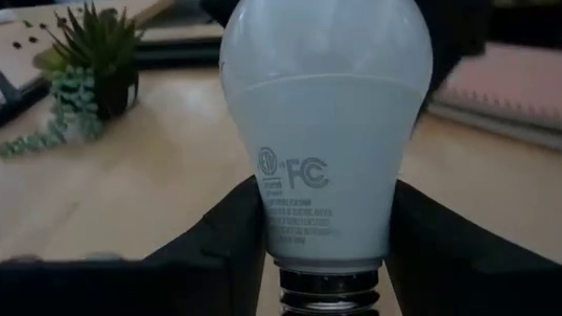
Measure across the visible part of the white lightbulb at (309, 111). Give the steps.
True size ≈ 5.0 cm
Opposite edges: (224, 90), (408, 136)
Size in pixels = √((408 − 224)² + (136 − 90)²) = 190 px
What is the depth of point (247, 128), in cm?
8.9
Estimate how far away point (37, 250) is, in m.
0.253
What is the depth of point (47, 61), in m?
0.366
